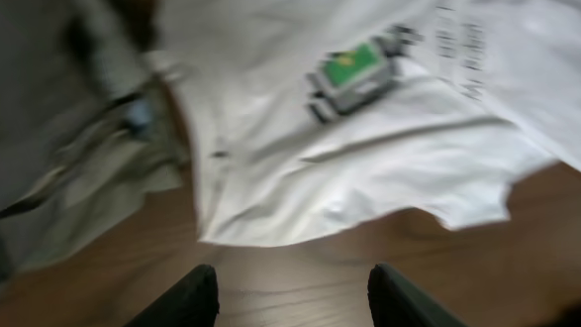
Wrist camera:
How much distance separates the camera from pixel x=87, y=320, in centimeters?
approx. 29.7cm

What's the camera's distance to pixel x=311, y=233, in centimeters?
approx. 32.2cm

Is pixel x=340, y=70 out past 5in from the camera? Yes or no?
yes

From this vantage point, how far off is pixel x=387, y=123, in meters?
approx. 0.330m

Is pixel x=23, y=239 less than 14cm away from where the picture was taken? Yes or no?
no

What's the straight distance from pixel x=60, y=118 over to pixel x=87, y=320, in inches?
approx. 8.1in

